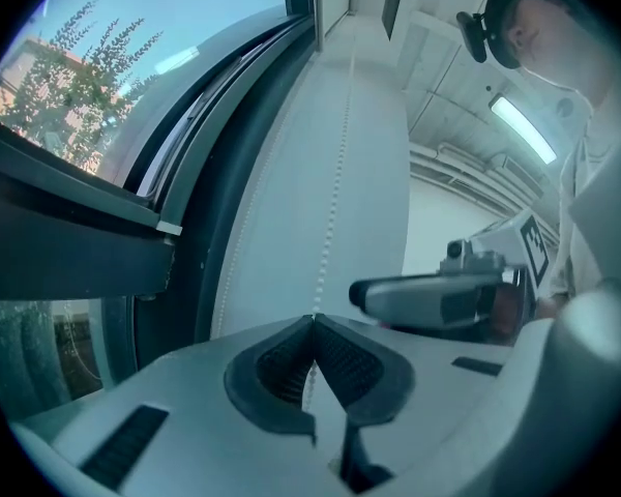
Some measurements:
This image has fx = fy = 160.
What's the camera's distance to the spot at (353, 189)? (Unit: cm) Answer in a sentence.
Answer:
Seen from the camera, the spot at (353, 189) lies at a depth of 19.1 centimeters.
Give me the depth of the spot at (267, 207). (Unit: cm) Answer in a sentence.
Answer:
From the lens, the spot at (267, 207) is about 19.6 centimeters away.
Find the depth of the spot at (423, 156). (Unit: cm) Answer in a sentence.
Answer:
From the viewpoint of this photo, the spot at (423, 156) is 137.7 centimeters away.
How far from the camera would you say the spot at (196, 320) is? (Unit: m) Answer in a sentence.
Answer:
The spot at (196, 320) has a depth from the camera of 0.151 meters.
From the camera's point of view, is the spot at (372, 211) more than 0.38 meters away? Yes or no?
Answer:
No
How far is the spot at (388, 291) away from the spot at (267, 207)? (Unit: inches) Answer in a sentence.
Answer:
The estimated distance from the spot at (267, 207) to the spot at (388, 291) is 6.7 inches.
